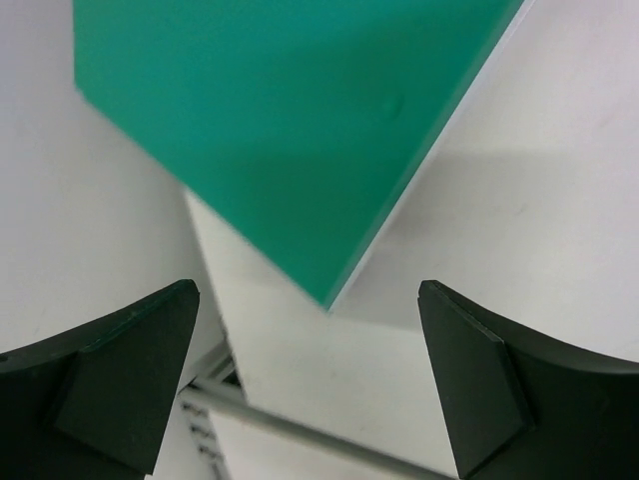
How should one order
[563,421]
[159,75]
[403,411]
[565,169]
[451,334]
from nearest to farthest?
[563,421]
[451,334]
[565,169]
[159,75]
[403,411]

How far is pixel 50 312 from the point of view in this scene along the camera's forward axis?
29.5 centimetres

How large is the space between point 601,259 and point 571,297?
0.021 meters

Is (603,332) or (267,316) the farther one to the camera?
(267,316)

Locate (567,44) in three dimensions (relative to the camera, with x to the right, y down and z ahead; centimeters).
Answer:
(8.5, -6.9, 13.3)

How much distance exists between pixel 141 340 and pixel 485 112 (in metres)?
0.147

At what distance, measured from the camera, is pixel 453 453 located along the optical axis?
0.112 m

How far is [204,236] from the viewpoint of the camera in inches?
10.79

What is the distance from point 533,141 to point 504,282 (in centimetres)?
6.5

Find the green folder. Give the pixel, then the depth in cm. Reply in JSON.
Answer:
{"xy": [290, 130], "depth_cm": 18.7}

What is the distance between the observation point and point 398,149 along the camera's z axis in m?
0.161

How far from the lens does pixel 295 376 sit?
0.290m

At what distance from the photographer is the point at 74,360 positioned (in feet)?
0.250

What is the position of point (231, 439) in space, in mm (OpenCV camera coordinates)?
(-85, 180, 360)

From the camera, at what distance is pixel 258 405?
333 mm

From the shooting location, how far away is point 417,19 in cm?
13.8

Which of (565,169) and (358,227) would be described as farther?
(358,227)

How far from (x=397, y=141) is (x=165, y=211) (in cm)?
28.7
